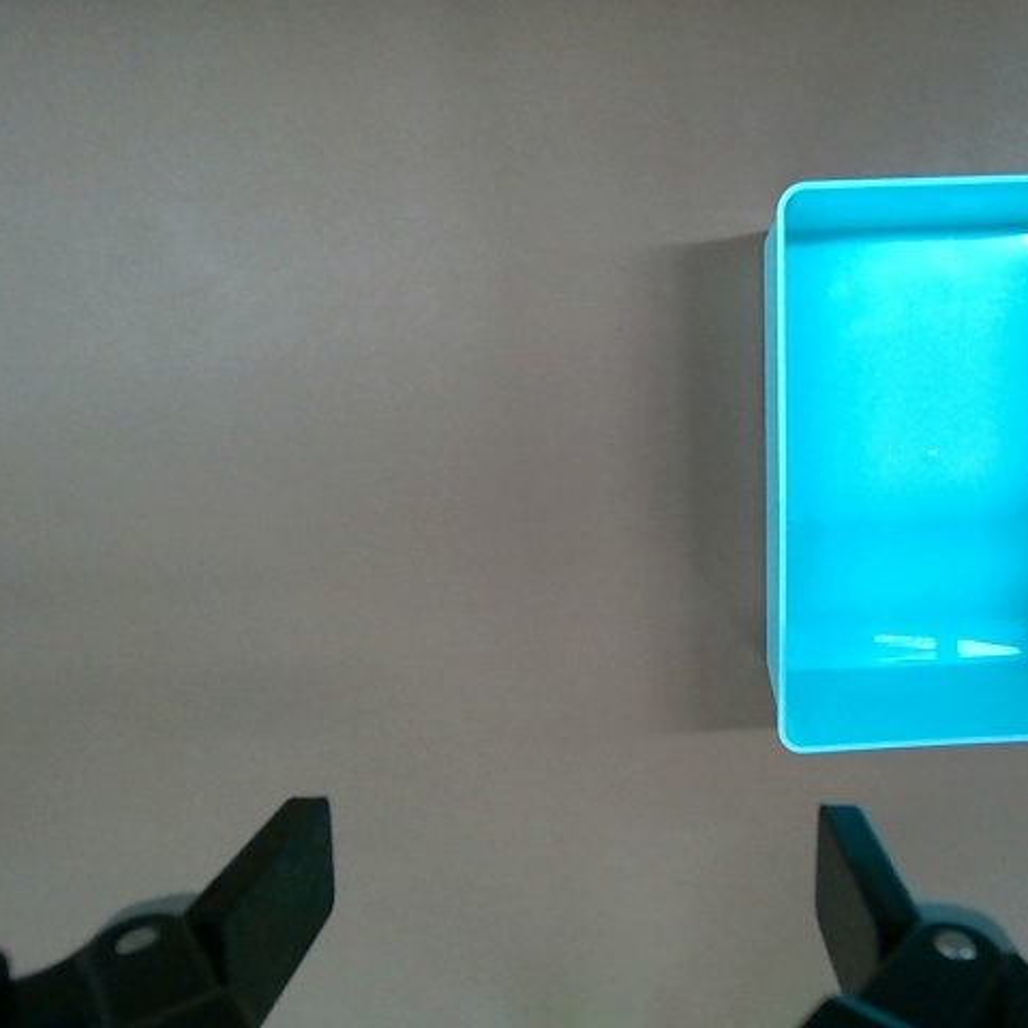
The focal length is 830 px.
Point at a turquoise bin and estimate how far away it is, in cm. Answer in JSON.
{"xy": [990, 348], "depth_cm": 53.9}
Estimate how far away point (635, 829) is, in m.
0.606
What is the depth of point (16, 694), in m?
0.579
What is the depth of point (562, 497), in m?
0.557
